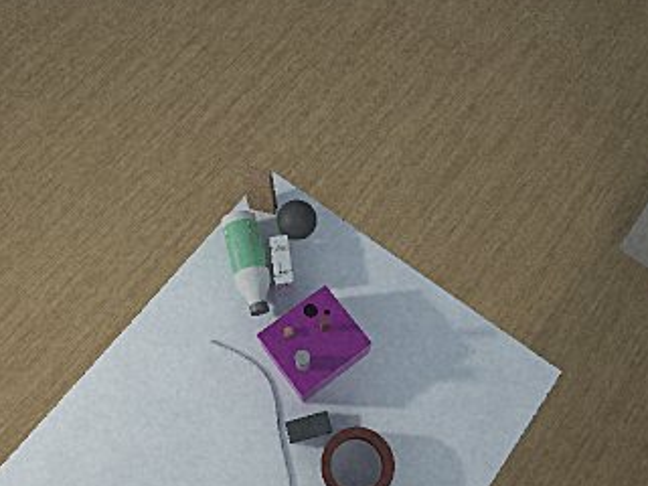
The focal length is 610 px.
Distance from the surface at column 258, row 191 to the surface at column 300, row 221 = 8 centimetres
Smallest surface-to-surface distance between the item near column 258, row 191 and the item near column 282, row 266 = 7 centimetres
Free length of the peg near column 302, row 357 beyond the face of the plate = 4 centimetres
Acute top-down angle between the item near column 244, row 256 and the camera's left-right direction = 75°
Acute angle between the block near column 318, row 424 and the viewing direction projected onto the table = 74°
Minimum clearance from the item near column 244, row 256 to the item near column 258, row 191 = 2 centimetres
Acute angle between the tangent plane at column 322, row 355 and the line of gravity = 90°
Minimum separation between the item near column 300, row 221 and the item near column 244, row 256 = 3 centimetres
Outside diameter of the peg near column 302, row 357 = 2 centimetres
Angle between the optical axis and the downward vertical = 23°
